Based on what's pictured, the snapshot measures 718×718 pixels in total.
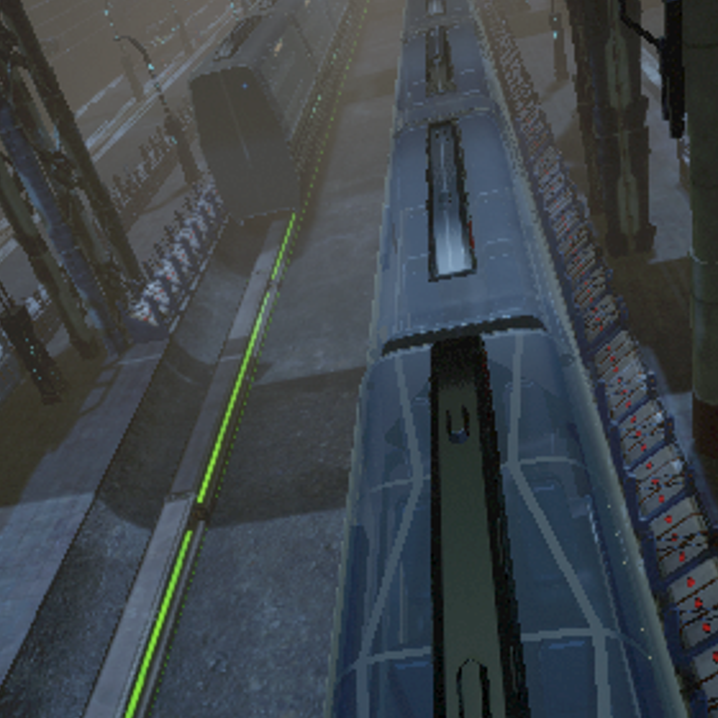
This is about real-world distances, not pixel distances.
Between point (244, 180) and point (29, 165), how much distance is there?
28.9ft

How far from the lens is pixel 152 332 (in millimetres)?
21956

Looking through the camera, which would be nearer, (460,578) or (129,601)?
(460,578)

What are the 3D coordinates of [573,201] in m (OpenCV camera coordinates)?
(5.53, -4.01, 20.82)

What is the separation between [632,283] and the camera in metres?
18.4

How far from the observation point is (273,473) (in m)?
17.8

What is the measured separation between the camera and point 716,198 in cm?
1073

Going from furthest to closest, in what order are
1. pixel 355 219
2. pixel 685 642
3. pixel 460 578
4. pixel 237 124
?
pixel 355 219 → pixel 237 124 → pixel 685 642 → pixel 460 578

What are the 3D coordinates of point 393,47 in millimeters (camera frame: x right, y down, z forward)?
(2259, -18777, 50215)

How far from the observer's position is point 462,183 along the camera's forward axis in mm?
12180

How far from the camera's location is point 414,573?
7963 millimetres

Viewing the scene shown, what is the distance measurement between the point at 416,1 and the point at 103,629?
971 inches

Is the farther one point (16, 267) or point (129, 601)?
point (16, 267)

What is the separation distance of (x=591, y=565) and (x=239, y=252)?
1969 cm

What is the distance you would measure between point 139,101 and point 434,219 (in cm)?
4228

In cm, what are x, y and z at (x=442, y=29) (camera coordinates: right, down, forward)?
(219, -837, 2111)

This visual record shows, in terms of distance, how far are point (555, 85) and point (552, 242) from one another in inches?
625

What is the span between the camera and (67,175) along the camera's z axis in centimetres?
2086

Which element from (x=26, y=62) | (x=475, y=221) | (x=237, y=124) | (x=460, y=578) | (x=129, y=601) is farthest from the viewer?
(x=237, y=124)

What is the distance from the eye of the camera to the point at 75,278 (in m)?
20.8

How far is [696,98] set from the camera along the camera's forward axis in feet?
33.3

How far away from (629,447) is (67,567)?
1037 cm

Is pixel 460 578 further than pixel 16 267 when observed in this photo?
No
